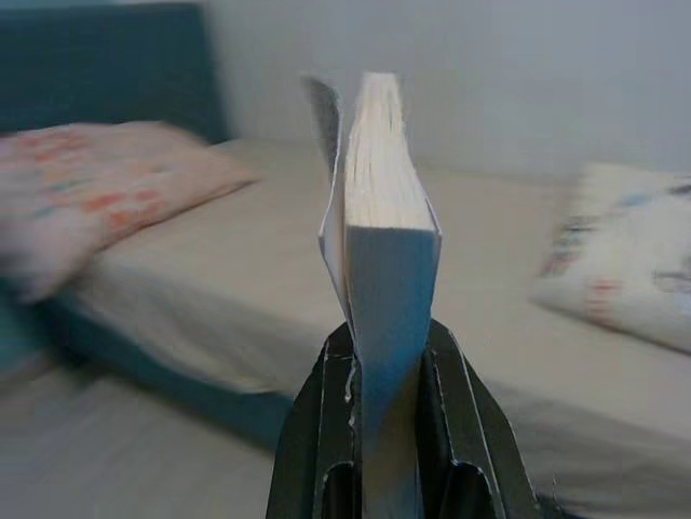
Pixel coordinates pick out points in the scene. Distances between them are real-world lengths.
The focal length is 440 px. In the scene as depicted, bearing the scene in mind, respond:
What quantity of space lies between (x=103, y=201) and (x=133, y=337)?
1.015 ft

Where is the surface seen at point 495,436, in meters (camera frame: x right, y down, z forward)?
(0.023, 0.028, 0.069)

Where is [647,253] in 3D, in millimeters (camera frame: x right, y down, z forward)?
(452, -11, 673)

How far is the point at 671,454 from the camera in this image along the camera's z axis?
1.636 feet

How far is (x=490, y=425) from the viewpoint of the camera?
0.070 metres

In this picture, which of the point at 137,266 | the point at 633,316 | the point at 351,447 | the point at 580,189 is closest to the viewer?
the point at 351,447

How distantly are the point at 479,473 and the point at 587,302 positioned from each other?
70.1cm

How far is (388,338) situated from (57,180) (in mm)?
1123

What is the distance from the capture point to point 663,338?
2.051 ft

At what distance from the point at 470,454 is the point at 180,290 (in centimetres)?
86.6

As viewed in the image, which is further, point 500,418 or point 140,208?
point 140,208

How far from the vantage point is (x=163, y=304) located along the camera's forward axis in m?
0.881

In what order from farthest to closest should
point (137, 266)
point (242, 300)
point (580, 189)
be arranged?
point (580, 189) > point (137, 266) > point (242, 300)

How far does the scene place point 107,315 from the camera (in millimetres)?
973

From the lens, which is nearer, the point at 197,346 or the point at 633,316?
the point at 633,316

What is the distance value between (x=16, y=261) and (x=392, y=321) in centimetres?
108.9

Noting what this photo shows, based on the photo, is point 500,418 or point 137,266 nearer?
point 500,418

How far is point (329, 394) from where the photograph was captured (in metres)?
0.072

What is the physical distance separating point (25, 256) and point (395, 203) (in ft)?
3.473

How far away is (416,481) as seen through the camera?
0.296 feet

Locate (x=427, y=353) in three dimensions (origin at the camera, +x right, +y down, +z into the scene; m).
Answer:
(0.014, 0.017, 0.079)

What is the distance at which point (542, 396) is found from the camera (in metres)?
0.561

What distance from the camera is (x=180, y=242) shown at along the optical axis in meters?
0.981
